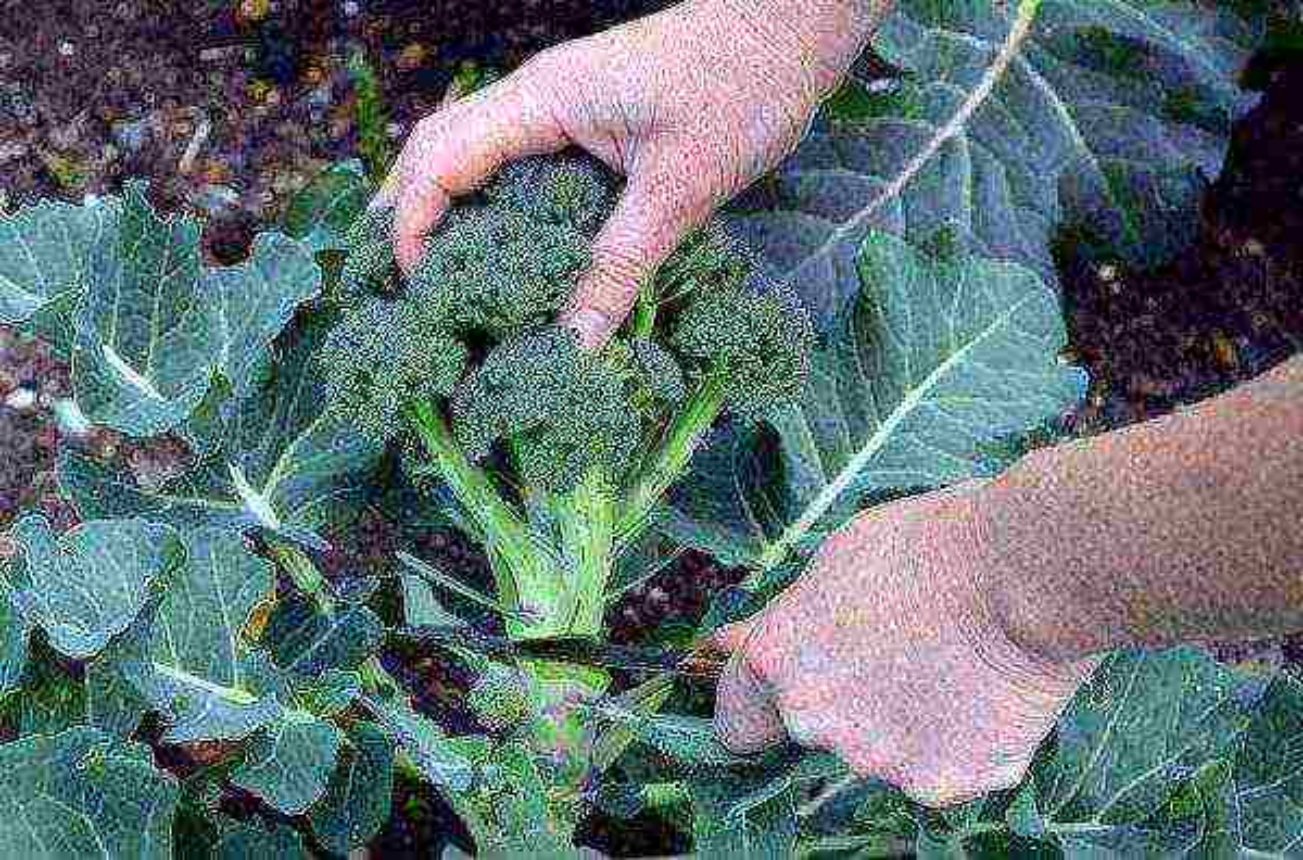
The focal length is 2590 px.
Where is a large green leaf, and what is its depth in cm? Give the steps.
Pixel: (248, 459)
Endpoints: (83, 511), (348, 426)
Size in the image = sqrt((348 - 83)^2 + (511 - 426)^2) = 278 px
Physical size ≈ 9.6 cm
Distance = focal length * physical size / size in the image = 2590 * 9.6 / 278 = 89.4 cm
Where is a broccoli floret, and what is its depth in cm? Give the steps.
Pixel: (548, 409)
Endpoints: (461, 385), (637, 437)
Size in the image = sqrt((637 - 461)^2 + (437 - 385)^2) = 184 px
Physical size ≈ 5.7 cm
Distance = focal length * physical size / size in the image = 2590 * 5.7 / 184 = 80.2 cm
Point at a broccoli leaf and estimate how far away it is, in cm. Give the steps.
Pixel: (900, 398)
Endpoints: (687, 537), (1052, 289)
Size in the image = sqrt((1052 - 687)^2 + (537 - 289)^2) = 441 px
Physical size ≈ 15.5 cm
Distance = focal length * physical size / size in the image = 2590 * 15.5 / 441 = 91.0 cm
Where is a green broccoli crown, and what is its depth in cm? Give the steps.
Pixel: (544, 359)
Endpoints: (348, 315), (808, 346)
Size in the image = sqrt((808 - 348)^2 + (346 - 315)^2) = 461 px
Physical size ≈ 14.6 cm
Distance = focal length * physical size / size in the image = 2590 * 14.6 / 461 = 82.0 cm
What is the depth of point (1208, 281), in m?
1.14
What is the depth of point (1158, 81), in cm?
103.8
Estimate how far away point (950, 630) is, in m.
0.69
